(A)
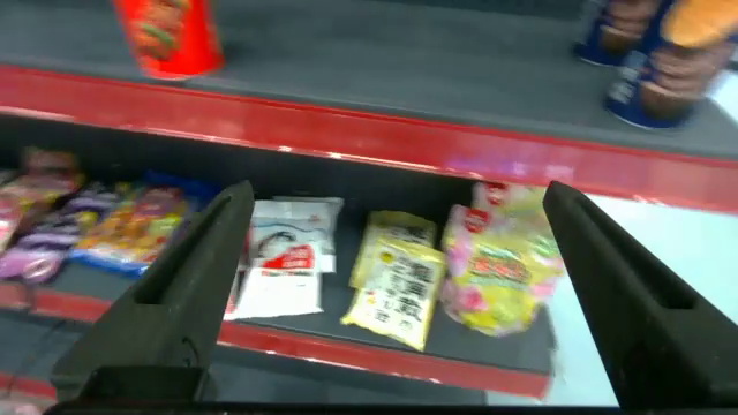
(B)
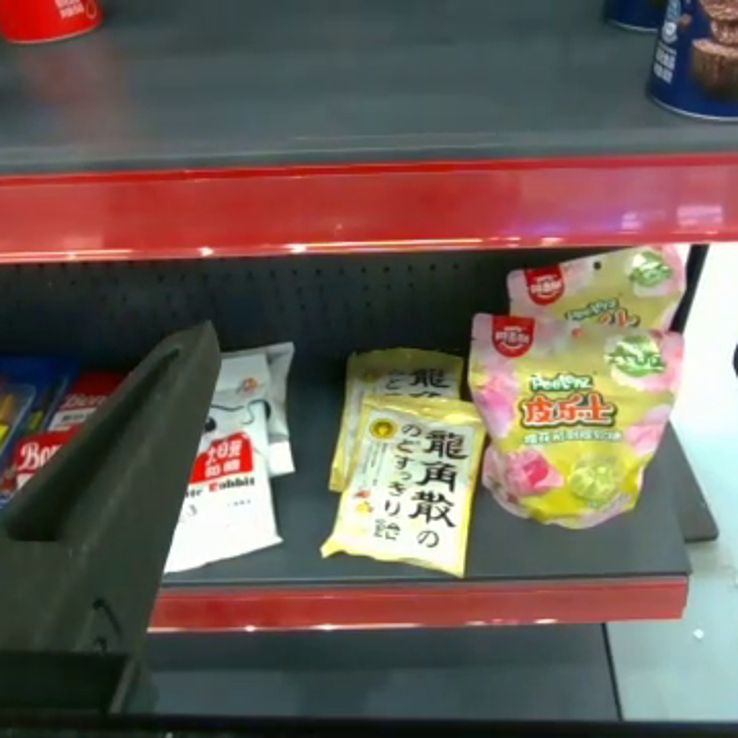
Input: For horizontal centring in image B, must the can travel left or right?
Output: left
